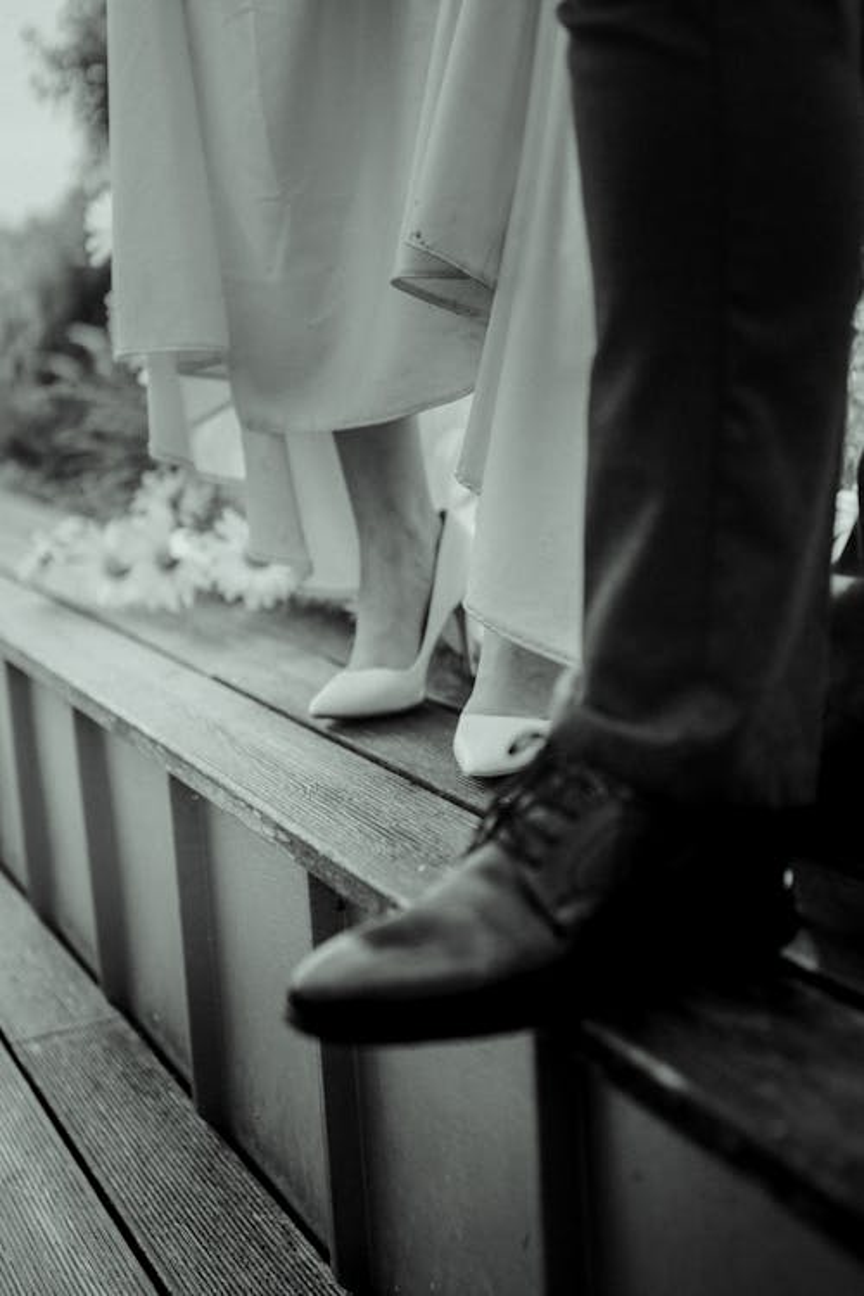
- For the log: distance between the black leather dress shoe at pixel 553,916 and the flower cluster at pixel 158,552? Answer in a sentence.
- Measured point to point, the black leather dress shoe at pixel 553,916 and the flower cluster at pixel 158,552 are 1.25m apart.
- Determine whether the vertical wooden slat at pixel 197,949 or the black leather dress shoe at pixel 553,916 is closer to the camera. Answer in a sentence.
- Of the vertical wooden slat at pixel 197,949 and the black leather dress shoe at pixel 553,916, the lower depth value goes to the black leather dress shoe.
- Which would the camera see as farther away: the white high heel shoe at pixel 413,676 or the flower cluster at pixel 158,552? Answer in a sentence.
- Checking the white high heel shoe at pixel 413,676 against the flower cluster at pixel 158,552, the farther from the camera turns out to be the flower cluster.
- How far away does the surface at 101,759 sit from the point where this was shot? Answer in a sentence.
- The distance between the lens and the surface at 101,759 is 1.83m.
